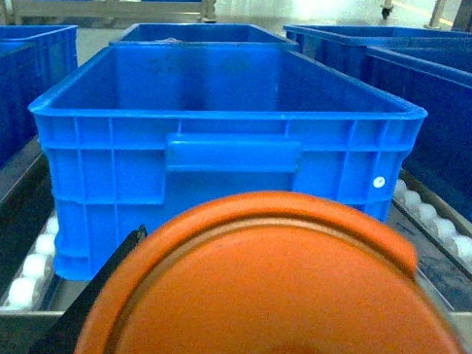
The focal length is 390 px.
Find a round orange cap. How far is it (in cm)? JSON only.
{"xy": [282, 300], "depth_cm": 7.9}
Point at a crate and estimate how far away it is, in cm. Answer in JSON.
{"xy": [224, 121], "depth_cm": 29.8}
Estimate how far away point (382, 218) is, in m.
0.35
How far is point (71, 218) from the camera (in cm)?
33.8
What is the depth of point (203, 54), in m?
0.69
